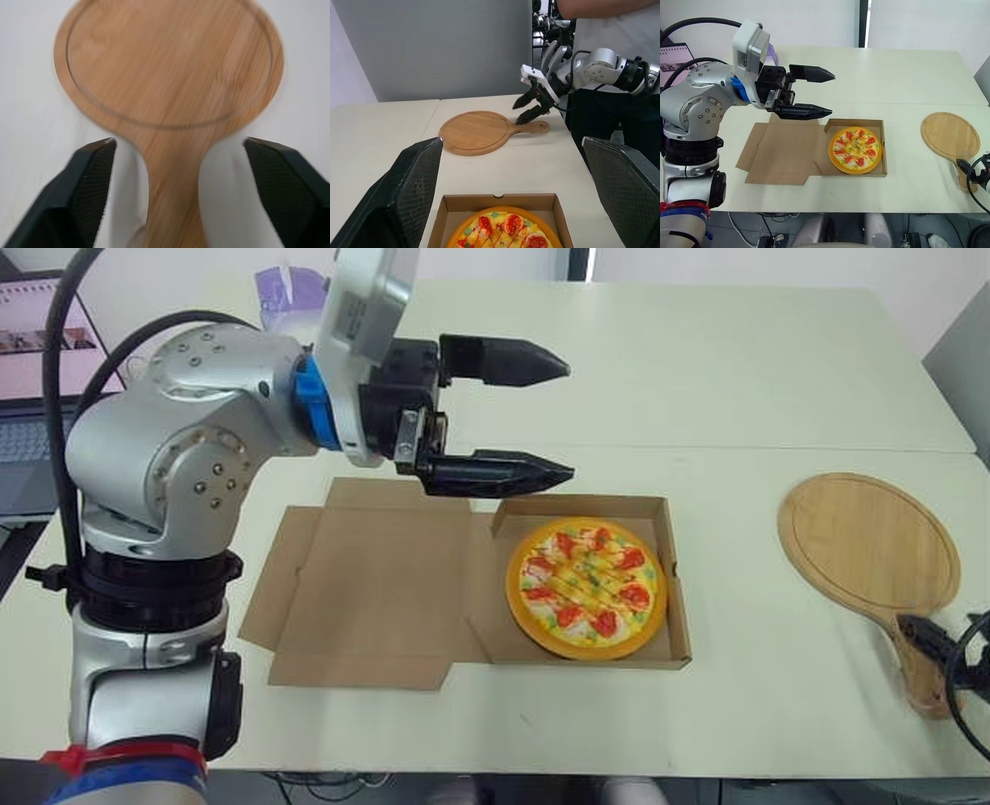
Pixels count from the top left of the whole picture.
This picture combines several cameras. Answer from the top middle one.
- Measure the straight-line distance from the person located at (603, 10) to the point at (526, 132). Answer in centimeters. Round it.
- That's roughly 33 centimeters.
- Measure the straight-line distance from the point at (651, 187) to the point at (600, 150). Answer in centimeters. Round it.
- That's roughly 3 centimeters.
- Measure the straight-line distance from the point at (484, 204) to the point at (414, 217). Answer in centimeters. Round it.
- That's roughly 29 centimeters.
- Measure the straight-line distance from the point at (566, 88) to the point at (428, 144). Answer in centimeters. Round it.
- That's roughly 41 centimeters.
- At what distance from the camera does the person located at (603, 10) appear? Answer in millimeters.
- Estimated at 455 millimeters.
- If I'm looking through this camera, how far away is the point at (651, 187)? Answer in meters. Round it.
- I'd estimate 0.06 meters.
